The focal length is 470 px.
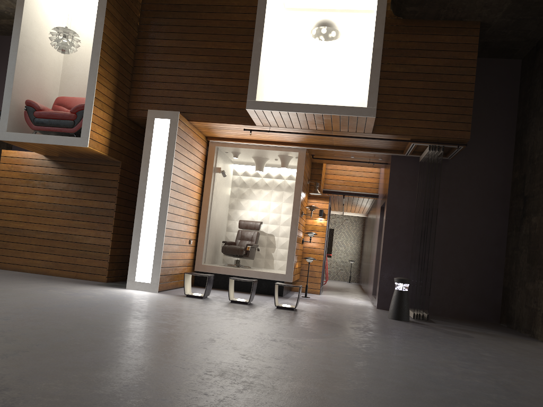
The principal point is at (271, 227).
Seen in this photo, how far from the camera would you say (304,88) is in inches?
354

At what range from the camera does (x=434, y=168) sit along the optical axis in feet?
27.0

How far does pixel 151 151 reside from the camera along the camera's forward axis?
26.3 ft

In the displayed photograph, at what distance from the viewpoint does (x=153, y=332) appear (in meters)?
4.56

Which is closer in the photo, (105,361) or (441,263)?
(105,361)

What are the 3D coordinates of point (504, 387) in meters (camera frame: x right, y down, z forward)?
(1.90, 1.32, 3.84)

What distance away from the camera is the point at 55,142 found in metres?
7.55

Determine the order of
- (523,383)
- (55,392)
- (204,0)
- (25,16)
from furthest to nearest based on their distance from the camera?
(204,0) > (25,16) > (523,383) > (55,392)

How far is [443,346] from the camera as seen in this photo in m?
5.56

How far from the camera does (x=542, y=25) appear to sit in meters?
7.73

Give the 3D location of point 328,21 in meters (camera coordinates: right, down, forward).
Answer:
(0.94, -3.37, 7.73)

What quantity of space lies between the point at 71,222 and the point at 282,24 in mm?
5493

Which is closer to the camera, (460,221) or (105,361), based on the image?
(105,361)

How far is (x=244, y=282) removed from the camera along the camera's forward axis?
31.5ft

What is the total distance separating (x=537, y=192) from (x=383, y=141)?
8.64 ft

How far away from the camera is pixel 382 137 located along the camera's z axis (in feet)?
26.8

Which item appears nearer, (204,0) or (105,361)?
(105,361)

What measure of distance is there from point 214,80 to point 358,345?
5.56 m

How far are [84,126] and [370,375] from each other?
6.00 meters

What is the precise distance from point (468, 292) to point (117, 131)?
7.13m

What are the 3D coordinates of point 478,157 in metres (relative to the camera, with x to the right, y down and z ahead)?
(3.98, -1.34, 9.04)

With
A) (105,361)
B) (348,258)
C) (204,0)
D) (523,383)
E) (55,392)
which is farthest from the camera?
(348,258)

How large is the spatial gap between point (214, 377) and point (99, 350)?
102 cm
